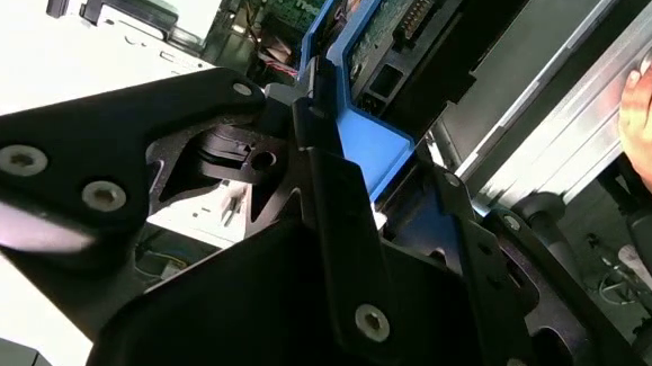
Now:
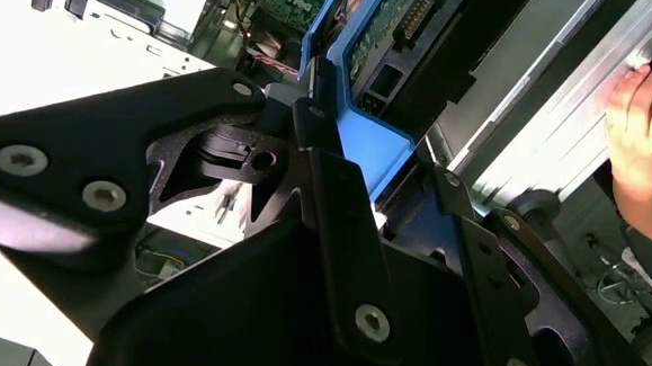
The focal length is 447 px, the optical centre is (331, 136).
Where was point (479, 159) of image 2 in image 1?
[487, 163]
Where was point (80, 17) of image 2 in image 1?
[94, 23]
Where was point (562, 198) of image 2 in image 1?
[567, 201]
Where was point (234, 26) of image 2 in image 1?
[243, 31]
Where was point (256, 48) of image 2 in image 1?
[267, 54]
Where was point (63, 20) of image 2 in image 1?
[77, 27]
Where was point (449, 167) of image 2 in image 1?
[458, 171]
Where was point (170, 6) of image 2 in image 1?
[182, 12]
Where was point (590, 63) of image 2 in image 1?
[596, 67]
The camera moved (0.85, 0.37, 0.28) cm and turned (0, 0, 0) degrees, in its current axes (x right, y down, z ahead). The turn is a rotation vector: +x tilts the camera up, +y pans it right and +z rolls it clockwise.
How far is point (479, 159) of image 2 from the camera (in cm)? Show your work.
In image 1: (487, 163)
Lens distortion: small
Corrected for the turn = (487, 163) rotated by (0, 0, 0) degrees = (487, 163)
Shift in x = 487 - 479 = 8 px, too small to triangulate
Depth by eye ≈ 36.8 cm
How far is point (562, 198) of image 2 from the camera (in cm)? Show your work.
In image 1: (567, 201)
Lens distortion: small
Corrected for the turn = (567, 201) rotated by (0, 0, 0) degrees = (567, 201)
Shift in x = 567 - 562 = 5 px, too small to triangulate
Depth by eye ≈ 61.9 cm
